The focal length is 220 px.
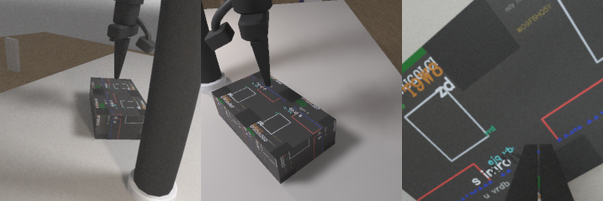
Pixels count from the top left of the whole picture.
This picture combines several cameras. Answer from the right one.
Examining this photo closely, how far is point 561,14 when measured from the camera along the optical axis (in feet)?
0.416

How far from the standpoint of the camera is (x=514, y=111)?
15.2cm

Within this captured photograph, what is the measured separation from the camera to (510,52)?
13.9cm

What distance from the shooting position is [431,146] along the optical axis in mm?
172

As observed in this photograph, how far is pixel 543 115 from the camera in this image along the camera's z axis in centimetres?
15.0

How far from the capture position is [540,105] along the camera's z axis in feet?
0.485

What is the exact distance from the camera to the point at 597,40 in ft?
0.420

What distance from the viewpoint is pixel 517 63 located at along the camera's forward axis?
0.461ft

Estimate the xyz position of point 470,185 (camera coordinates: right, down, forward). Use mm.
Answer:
(-24, 68, 181)

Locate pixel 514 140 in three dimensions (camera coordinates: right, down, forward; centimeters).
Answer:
(0.9, 2.9, 16.0)
